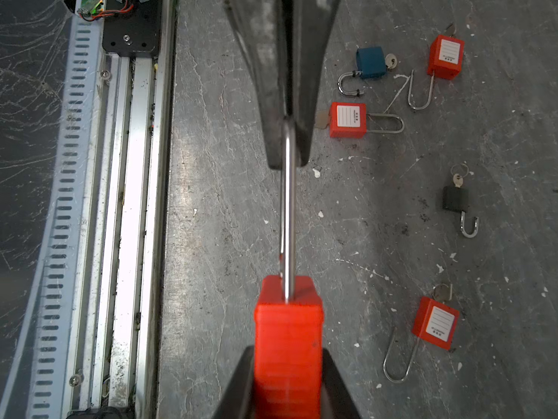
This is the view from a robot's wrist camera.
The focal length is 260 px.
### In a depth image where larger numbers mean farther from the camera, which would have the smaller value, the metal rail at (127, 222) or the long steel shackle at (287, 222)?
the long steel shackle

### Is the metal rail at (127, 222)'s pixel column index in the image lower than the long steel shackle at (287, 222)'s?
yes

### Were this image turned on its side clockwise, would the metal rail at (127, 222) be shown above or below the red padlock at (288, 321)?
above

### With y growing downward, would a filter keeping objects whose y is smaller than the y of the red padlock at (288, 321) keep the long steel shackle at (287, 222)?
yes

